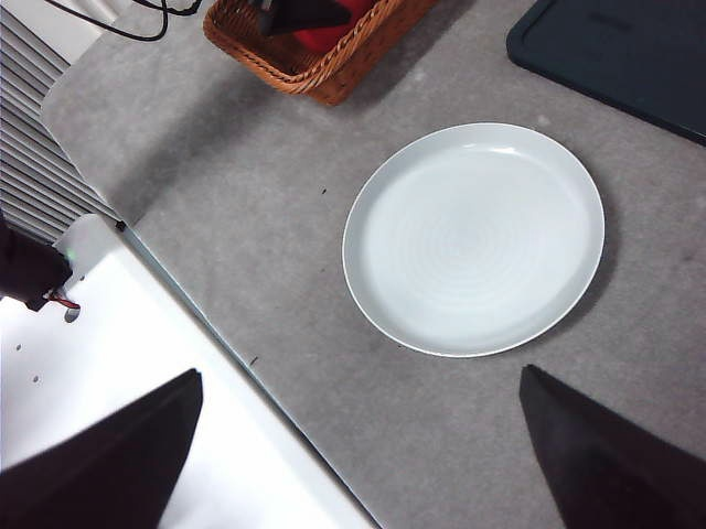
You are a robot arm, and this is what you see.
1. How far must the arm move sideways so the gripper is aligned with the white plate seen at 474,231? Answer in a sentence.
To line the gripper up with the white plate seen at 474,231, it needs to move 8.4 cm right.
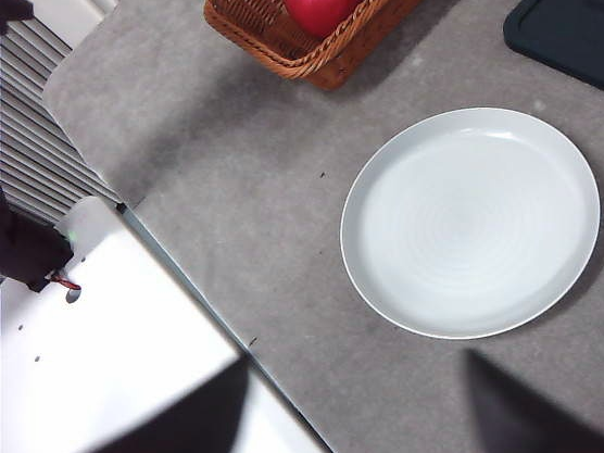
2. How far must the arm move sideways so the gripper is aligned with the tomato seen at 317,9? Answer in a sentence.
To line the gripper up with the tomato seen at 317,9, it needs to move 3.5 cm left.
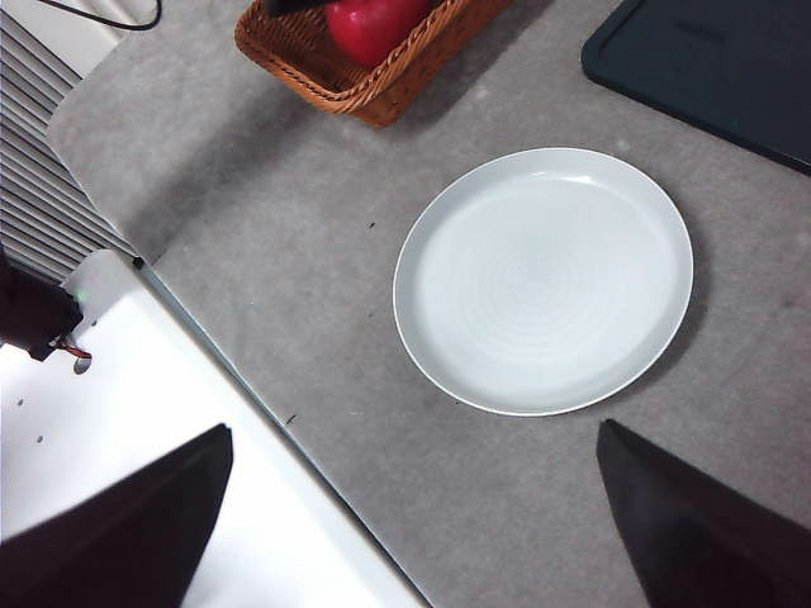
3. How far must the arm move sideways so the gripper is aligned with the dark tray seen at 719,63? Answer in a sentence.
To line the gripper up with the dark tray seen at 719,63, it needs to move 20.2 cm right.
